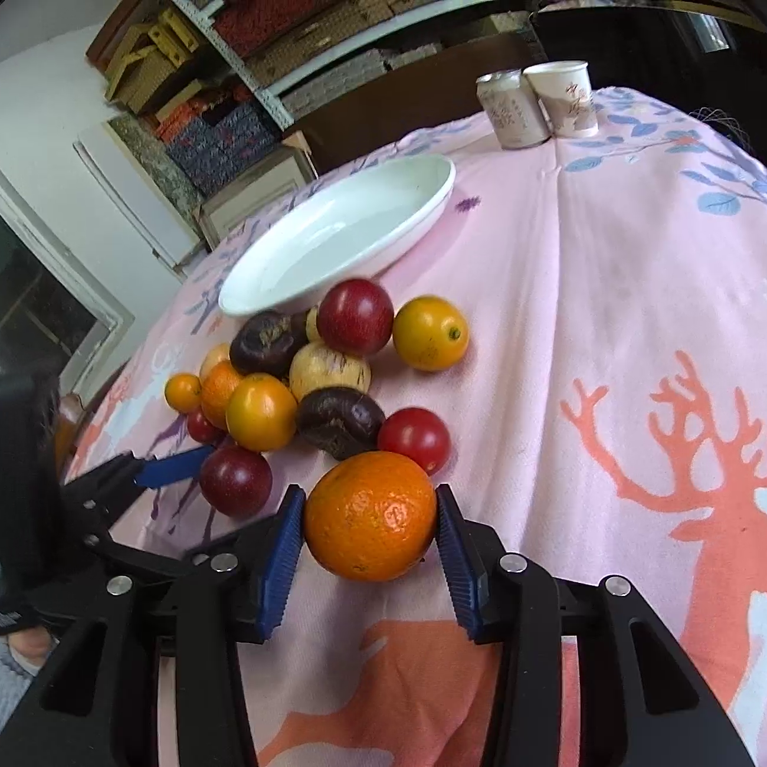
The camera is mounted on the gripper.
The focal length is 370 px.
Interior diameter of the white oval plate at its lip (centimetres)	25
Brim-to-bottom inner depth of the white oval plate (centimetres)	3
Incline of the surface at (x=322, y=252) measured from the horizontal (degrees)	2
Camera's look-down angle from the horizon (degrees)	41
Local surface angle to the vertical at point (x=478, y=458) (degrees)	90
